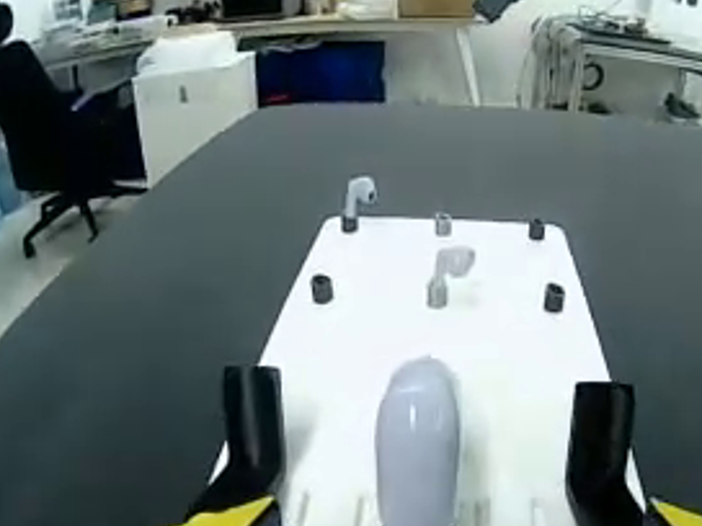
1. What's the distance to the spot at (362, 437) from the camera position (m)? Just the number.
0.203
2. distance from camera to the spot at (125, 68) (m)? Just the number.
3.110
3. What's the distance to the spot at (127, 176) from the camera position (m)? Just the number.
2.493
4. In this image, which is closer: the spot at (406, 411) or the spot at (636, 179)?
spot at (406, 411)
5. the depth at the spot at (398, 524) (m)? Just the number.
0.134
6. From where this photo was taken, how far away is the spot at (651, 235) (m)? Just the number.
0.348
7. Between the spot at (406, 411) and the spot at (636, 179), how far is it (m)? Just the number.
0.406
